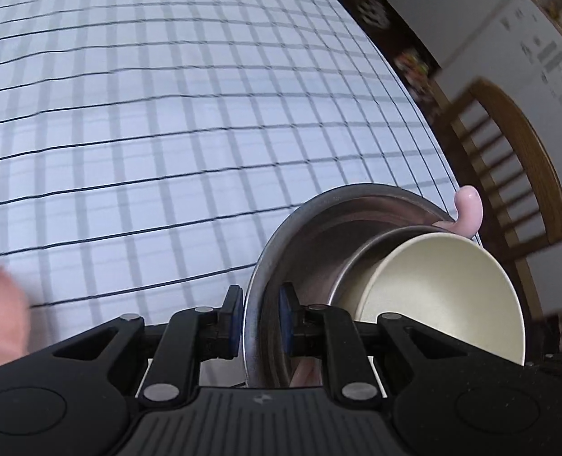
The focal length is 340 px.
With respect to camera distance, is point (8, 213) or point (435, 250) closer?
point (435, 250)

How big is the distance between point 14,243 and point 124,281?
4.05 inches

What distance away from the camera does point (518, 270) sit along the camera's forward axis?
166.1 cm

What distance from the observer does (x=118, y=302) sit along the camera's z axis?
23.6 cm

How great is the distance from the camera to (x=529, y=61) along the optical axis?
50.07 inches

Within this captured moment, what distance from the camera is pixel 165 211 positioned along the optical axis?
27.8cm

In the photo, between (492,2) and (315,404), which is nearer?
(315,404)

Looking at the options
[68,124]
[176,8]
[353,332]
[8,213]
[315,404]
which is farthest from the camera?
[176,8]

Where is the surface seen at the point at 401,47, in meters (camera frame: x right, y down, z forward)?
(0.867, -1.253, 2.030)

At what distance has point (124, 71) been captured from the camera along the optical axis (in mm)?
311

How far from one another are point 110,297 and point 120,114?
0.581 ft

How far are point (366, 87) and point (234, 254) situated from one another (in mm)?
324

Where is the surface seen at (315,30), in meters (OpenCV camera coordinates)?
(0.059, -0.310, 0.466)

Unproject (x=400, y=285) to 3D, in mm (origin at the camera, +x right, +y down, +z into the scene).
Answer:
(67, 32, 181)

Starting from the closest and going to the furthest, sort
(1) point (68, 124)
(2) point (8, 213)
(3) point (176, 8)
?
(2) point (8, 213), (1) point (68, 124), (3) point (176, 8)

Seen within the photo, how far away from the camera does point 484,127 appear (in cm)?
165.1

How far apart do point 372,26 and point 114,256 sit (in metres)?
2.42

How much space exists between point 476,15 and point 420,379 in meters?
2.18

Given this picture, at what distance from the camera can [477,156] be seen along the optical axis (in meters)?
1.72

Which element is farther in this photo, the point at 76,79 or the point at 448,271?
the point at 76,79

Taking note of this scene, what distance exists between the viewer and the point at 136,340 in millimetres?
82

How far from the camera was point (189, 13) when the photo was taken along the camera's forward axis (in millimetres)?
380

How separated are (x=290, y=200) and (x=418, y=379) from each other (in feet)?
0.90
